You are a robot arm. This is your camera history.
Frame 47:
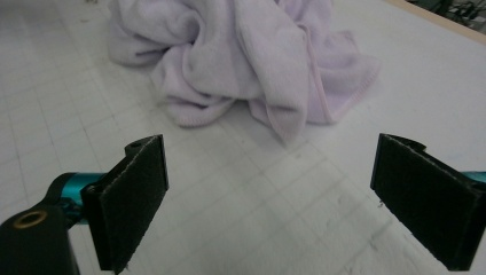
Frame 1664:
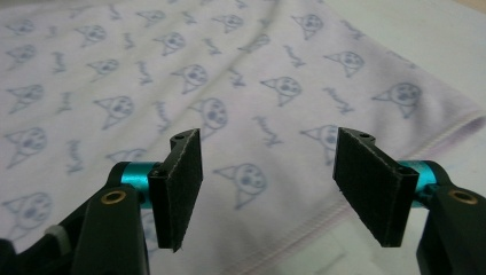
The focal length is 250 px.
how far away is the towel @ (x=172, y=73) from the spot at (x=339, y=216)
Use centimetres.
roughly 16.1 cm
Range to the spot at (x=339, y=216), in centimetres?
About 13.9 cm from the camera.
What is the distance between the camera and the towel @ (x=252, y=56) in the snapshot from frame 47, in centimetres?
It's about 16.7 cm away.
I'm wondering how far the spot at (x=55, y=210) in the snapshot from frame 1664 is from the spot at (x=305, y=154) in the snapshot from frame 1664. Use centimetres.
Roughly 15.5 cm.
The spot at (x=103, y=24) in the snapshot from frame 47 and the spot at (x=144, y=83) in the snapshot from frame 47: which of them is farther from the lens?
Looks like the spot at (x=103, y=24) in the snapshot from frame 47.
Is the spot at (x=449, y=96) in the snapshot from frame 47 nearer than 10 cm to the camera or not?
Nope.
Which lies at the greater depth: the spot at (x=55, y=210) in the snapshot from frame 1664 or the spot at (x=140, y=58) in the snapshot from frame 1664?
The spot at (x=140, y=58) in the snapshot from frame 1664 lies farther out.
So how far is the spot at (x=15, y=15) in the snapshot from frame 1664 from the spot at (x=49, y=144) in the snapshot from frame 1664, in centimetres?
roughly 21.1 cm
